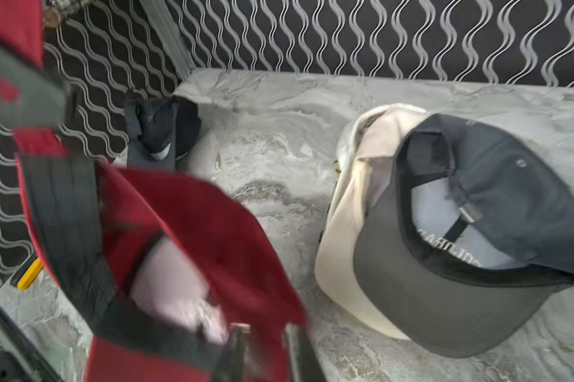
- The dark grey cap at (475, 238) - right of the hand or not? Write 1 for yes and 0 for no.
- 1
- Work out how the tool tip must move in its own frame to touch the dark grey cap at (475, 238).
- 23.8 cm to the right, 11.6 cm down, 20.8 cm forward
